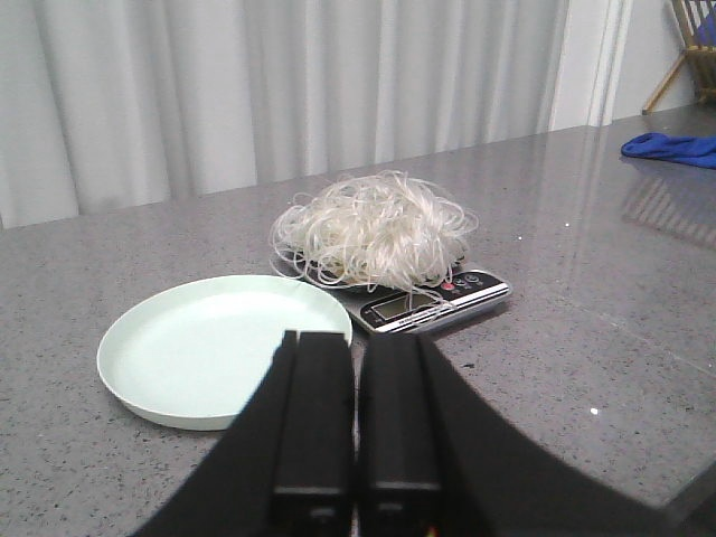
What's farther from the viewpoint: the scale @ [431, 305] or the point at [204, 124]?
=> The point at [204, 124].
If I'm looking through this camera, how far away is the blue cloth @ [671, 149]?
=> ~94.0 cm.
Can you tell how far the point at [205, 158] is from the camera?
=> ~78.3 cm.
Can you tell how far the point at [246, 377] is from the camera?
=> ~39.1 cm.
